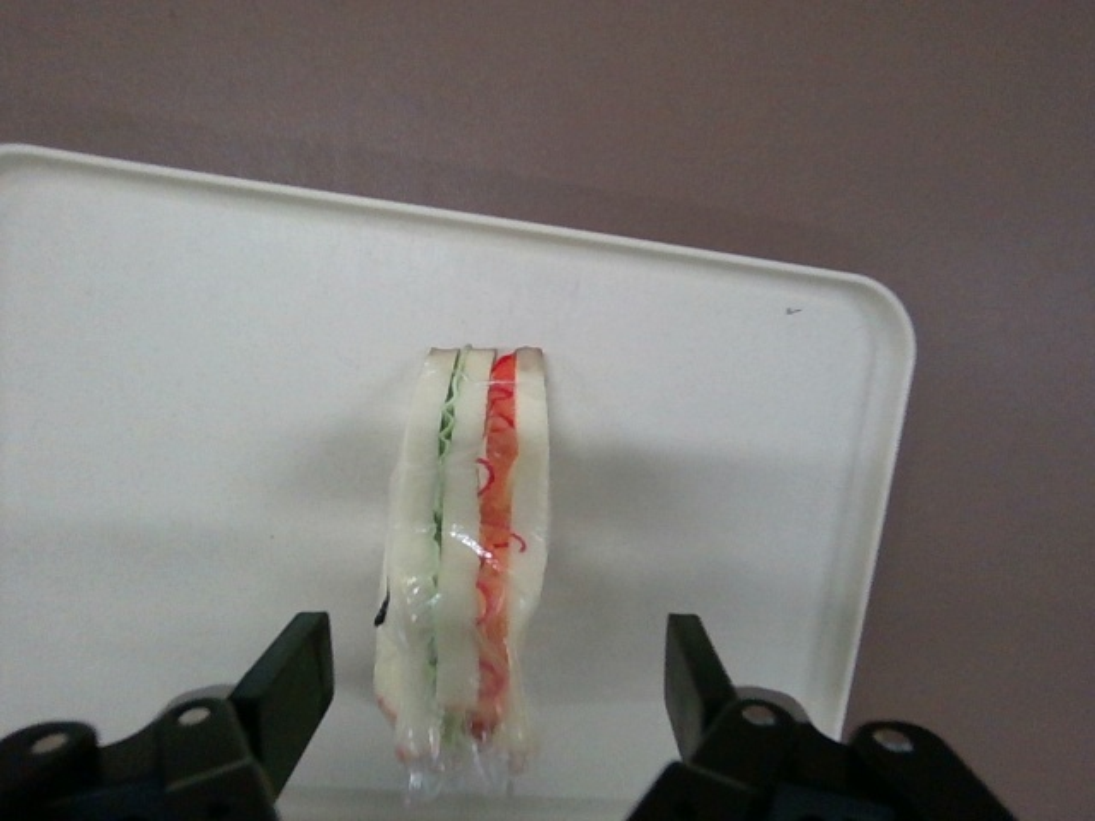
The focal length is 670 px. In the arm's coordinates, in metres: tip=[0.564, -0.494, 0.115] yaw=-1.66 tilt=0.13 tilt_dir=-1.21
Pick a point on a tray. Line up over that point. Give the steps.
Tray: at (190, 360)
Going straight down, the gripper lands at: (497, 585)
Offset right in the image ≈ -0.112 m
Offset up in the image ≈ 0.067 m
Image right, in the arm's axes = (cos(yaw), sin(yaw)) = (cos(-1.66), sin(-1.66)) = (-0.089, -0.996)
Image up, in the arm's axes = (-sin(yaw), cos(yaw)) = (0.996, -0.089)
Move = offset right × image right + offset up × image up = -0.112 × (-0.089, -0.996) + 0.067 × (0.996, -0.089) = (0.077, 0.106) m
New position = tip + move = (0.564, -0.494) + (0.077, 0.106) = (0.641, -0.388) m
Distance to move = √(0.077² + 0.106²) = 0.131 m
Lined up before the move (within 0.02 m)? 0.131 ≥ 0.02, so no
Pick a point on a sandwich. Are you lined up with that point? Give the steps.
Sandwich: at (466, 567)
Going straight down, the gripper lands at: (497, 585)
Offset right in the image ≈ -0.009 m
Offset up in the image ≈ 0.004 m
Image right, in the arm's axes = (cos(yaw), sin(yaw)) = (cos(-1.66), sin(-1.66)) = (-0.089, -0.996)
Image up, in the arm's axes = (-sin(yaw), cos(yaw)) = (0.996, -0.089)
Move = offset right × image right + offset up × image up = -0.009 × (-0.089, -0.996) + 0.004 × (0.996, -0.089) = (0.005, 0.009) m
New position = tip + move = (0.564, -0.494) + (0.005, 0.009) = (0.569, -0.485) m
Distance to move = √(0.005² + 0.009²) = 0.010 m
Lined up (within 0.02 m)? 0.010 < 0.02, so yes
